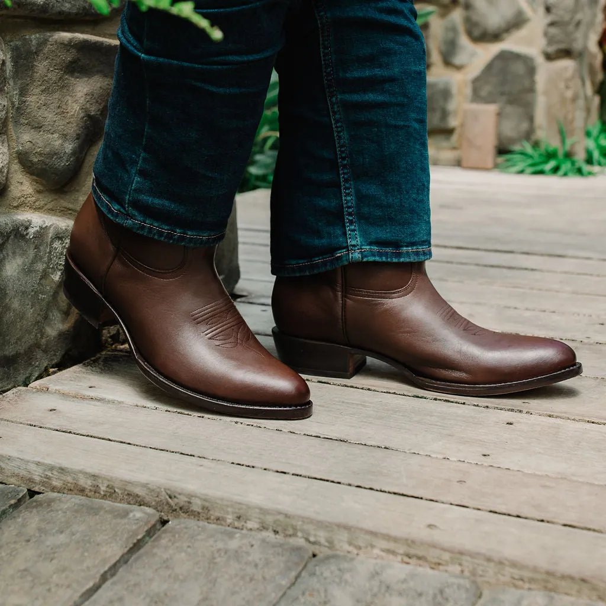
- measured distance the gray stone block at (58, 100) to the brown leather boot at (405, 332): 1.3 ft
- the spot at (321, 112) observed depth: 3.8 ft
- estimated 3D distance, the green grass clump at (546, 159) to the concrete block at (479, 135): 0.6 ft
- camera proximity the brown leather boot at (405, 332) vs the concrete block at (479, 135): The brown leather boot
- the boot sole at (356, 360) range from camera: 4.0 ft
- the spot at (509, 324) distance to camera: 4.6 ft
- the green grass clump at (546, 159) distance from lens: 10.2 ft
